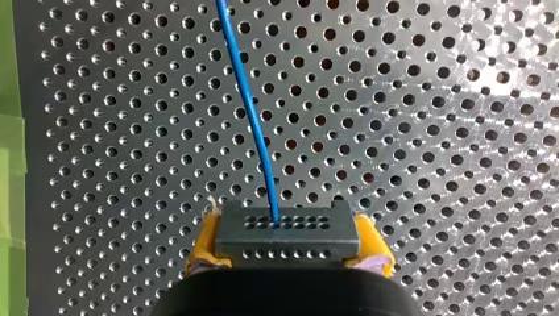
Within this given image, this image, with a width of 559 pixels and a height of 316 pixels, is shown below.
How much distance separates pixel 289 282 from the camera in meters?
0.084

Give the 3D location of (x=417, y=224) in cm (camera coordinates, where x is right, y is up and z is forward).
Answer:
(10.4, -4.2, 30.4)

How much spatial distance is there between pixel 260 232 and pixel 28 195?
11.82 inches

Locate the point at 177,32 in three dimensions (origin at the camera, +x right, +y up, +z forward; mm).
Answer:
(-75, 99, 287)

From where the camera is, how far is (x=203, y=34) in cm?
28.5

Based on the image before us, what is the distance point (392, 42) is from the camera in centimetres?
27.6

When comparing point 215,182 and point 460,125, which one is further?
point 215,182

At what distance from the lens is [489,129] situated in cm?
28.2

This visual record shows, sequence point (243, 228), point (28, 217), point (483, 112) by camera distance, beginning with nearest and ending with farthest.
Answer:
1. point (243, 228)
2. point (483, 112)
3. point (28, 217)

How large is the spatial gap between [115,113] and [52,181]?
0.082m

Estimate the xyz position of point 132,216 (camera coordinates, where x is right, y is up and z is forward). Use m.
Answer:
(-0.122, -0.039, 0.327)

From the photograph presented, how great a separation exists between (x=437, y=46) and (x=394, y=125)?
0.059 metres

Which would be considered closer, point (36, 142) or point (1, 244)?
point (36, 142)

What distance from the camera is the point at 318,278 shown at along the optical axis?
0.278ft

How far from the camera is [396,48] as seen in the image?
275 millimetres

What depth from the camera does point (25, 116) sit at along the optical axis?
1.032 feet

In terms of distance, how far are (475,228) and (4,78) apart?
379 millimetres

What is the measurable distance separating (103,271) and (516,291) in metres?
0.337

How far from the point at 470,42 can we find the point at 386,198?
122 millimetres

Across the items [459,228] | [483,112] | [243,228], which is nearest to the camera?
[243,228]

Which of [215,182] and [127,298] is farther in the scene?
[127,298]

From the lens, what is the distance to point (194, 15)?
283mm

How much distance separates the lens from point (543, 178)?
11.27 inches
